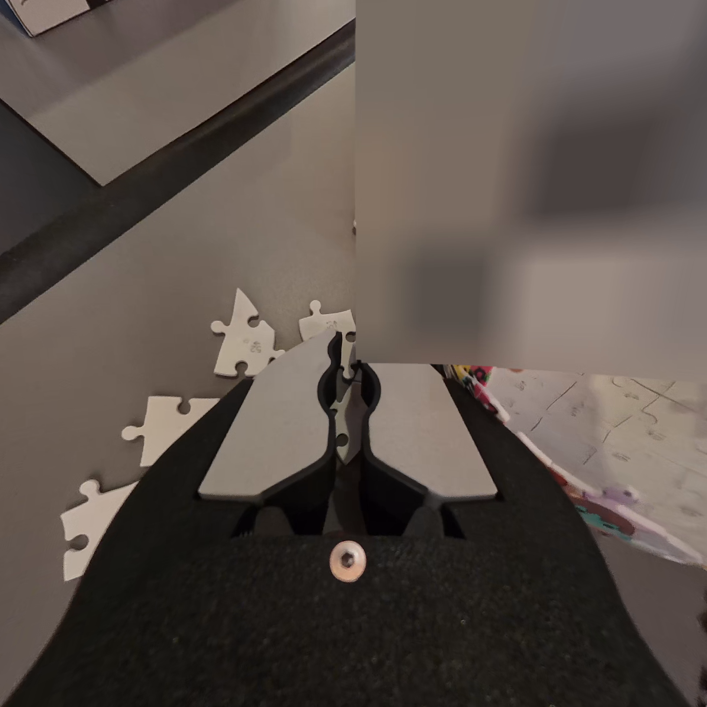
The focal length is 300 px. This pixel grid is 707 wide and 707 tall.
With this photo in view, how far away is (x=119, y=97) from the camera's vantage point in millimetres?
155

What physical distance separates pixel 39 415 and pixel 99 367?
0.089ft

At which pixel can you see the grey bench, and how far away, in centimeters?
(150, 289), 13.8 centimeters

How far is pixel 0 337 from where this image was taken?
0.404 ft

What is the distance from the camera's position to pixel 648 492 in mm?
107

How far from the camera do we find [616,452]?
0.125m

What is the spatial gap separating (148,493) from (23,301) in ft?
0.422

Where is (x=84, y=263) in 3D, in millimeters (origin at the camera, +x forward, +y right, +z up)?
(135, -122, 41)

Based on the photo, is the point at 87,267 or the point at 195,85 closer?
the point at 87,267

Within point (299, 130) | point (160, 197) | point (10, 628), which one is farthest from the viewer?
point (299, 130)

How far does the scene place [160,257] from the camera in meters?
0.142

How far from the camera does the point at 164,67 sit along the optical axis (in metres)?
0.163

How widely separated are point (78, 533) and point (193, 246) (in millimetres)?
128

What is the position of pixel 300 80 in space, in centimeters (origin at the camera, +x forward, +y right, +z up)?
(17.8, -3.2, 16.3)

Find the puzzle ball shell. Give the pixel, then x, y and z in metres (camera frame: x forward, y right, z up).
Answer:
(621, 440), at (0.128, 0.114, -0.037)

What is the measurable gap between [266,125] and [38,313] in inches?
5.75

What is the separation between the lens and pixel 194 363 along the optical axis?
135mm

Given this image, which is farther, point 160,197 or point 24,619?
point 160,197

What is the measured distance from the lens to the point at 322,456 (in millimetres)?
71
